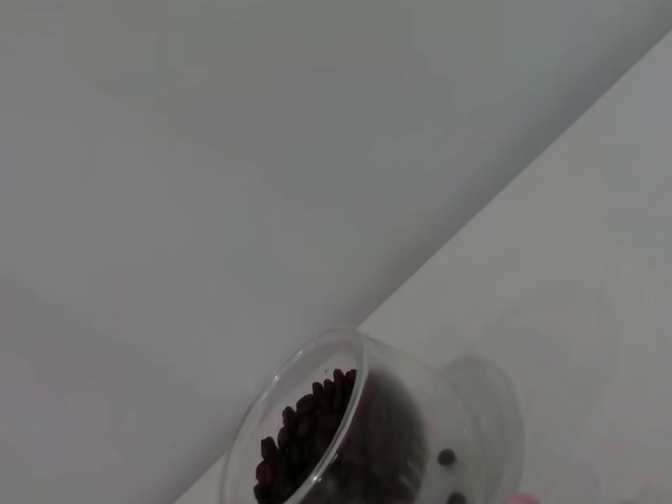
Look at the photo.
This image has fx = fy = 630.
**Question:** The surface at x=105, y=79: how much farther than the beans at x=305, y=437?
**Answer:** 4.0 in

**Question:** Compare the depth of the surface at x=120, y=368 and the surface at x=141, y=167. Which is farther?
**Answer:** the surface at x=120, y=368

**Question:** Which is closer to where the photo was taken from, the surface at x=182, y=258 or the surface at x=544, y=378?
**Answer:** the surface at x=544, y=378

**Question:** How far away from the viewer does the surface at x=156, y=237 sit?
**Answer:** 16.3 in

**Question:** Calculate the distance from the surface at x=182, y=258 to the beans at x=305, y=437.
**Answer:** 7.9 in

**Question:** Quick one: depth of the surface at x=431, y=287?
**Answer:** 15.5 in

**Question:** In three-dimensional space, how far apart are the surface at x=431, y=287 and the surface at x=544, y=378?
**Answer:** 5.2 in

